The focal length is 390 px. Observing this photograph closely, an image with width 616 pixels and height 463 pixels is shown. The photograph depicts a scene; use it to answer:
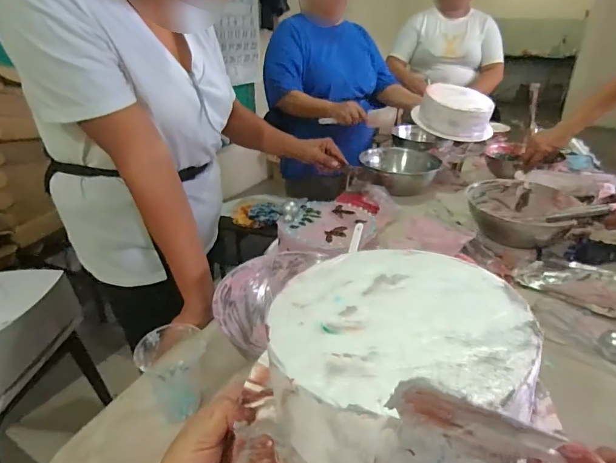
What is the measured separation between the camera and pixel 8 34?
52.3cm

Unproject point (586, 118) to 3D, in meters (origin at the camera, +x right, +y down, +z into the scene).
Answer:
(0.631, -0.256, 0.851)

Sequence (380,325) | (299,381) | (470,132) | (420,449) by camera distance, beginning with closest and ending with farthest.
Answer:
(420,449) → (299,381) → (380,325) → (470,132)

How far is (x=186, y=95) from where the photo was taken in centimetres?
65.4

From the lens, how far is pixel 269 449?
0.292 meters

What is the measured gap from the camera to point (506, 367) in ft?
0.773

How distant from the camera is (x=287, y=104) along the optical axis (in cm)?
123.3

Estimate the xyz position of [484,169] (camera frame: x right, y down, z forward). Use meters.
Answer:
(0.620, -0.217, 1.341)

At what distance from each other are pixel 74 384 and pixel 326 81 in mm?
1356

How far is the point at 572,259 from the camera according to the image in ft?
2.544

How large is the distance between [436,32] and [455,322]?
170.6 centimetres

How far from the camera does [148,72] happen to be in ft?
1.979

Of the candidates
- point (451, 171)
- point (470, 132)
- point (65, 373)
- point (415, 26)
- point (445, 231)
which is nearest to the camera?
point (445, 231)

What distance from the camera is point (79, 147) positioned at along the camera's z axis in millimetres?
652

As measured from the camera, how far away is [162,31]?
0.686 metres

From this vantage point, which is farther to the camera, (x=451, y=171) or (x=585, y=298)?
(x=451, y=171)

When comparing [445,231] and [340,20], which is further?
[340,20]

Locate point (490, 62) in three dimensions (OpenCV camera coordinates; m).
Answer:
(0.827, -0.765, 1.705)

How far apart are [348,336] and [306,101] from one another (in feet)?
3.252

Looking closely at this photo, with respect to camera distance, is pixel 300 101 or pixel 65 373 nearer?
pixel 300 101

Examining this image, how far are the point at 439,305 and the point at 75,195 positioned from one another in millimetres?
651

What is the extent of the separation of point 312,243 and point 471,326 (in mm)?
456

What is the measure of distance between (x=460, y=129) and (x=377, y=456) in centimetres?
102.6
